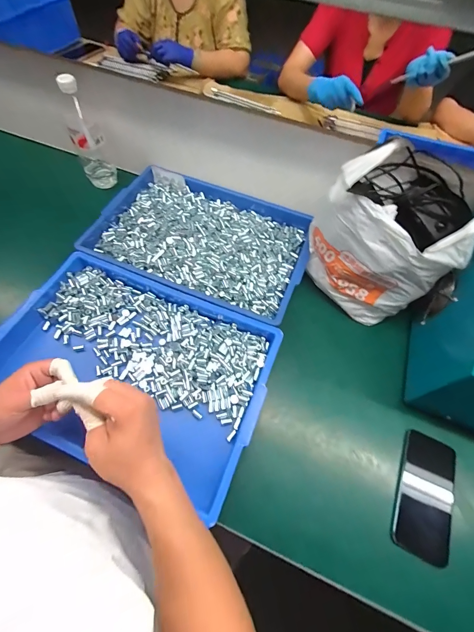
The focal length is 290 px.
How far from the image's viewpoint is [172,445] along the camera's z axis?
1.482 ft

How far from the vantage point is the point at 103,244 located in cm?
58.4

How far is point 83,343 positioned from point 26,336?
93 mm

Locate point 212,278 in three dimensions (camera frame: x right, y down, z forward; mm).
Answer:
(-46, -75, 561)

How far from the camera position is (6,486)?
32.3 cm

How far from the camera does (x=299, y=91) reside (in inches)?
38.09

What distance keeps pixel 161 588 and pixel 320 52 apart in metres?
1.27

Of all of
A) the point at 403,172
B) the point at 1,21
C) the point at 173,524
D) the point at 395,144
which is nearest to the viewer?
the point at 173,524

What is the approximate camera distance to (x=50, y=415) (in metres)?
0.37

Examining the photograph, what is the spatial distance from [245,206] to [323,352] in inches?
14.39

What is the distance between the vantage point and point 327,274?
538 millimetres

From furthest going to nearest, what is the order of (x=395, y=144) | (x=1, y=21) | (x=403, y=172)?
(x=1, y=21)
(x=403, y=172)
(x=395, y=144)

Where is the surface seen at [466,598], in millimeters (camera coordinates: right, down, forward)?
(335, 411, 454)

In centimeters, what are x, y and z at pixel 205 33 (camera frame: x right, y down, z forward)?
(-10.9, -96.9, 94.0)

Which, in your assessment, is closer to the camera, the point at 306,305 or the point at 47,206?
the point at 306,305

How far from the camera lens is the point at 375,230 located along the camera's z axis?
0.43 metres

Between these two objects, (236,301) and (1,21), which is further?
(1,21)

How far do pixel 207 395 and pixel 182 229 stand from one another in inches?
13.47

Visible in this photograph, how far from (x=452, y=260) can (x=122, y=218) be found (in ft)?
1.98

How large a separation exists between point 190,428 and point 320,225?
398 millimetres

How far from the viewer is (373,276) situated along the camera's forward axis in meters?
0.47

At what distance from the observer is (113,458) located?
0.31m
